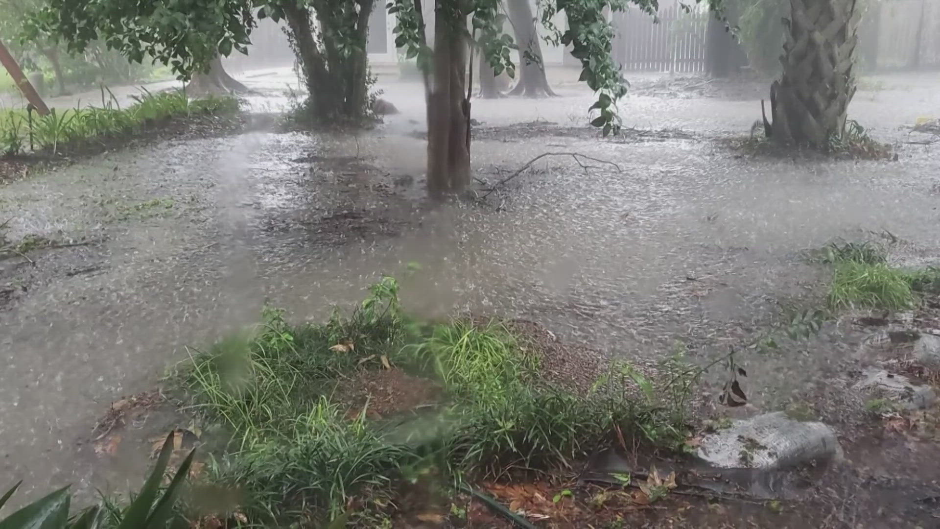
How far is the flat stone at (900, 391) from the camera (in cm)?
196.3
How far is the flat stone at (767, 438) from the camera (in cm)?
167.0
